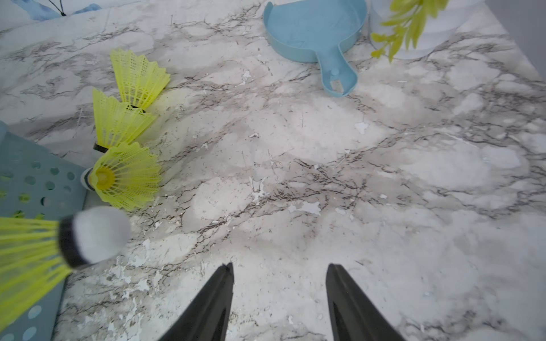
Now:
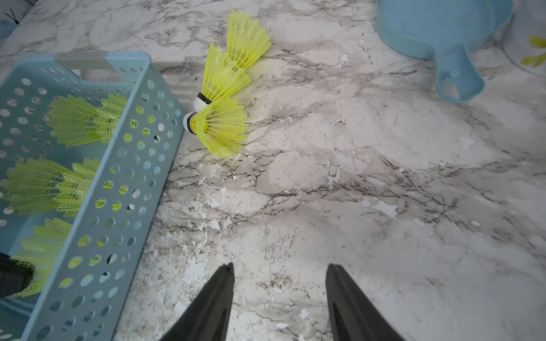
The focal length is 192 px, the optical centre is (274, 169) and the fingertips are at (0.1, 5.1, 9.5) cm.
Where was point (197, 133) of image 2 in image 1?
[98, 188]
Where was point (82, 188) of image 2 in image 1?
out of view
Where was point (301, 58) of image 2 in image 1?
[206, 82]
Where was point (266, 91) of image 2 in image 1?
[176, 123]
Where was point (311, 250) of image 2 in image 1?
[250, 274]
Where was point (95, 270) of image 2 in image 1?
out of view
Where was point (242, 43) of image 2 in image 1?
[134, 81]
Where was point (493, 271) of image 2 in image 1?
[404, 234]
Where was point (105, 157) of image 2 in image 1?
out of view
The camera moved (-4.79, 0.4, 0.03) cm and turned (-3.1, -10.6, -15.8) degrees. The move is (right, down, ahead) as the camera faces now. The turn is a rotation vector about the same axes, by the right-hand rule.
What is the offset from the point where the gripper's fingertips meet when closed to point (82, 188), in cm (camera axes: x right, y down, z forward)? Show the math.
Match in image 1: out of view, so can't triangulate
Estimated depth ≈ 22.8 cm
Right of the camera ≈ -22.9 cm
Down from the camera ≈ 2.1 cm
From the fingertips = (right, down, depth) - fingertips = (-22.9, 2.1, 22.8) - (0.1, 5.1, 9.5) = (-23.0, -3.0, 13.3) cm
Between the fingers? no
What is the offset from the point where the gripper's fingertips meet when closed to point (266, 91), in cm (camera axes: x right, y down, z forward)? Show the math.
Match in image 1: (176, 123)
Lens distortion: small
Corrected for the turn = (176, 123) rotated by (3.1, 10.6, 15.8) degrees = (232, 96)
Shift in x = 232 - 266 = -34 px
Pixels from centre = 232 - 274 = -42 px
Depth = (focal length * move right - pixels from centre * move ahead) / shift = (192 * (-4.79) - (-42) * 0.03) / (-34) = (-919.68 - (-1.26)) / (-34) = -918.42 / (-34) = 27.0 cm
Right of the camera ≈ -1.1 cm
Down from the camera ≈ -10.3 cm
From the fingertips = (right, down, depth) - fingertips = (-1.1, -10.3, 27.0) - (0.1, 5.1, 9.5) = (-1.2, -15.4, 17.5) cm
Between the fingers? no
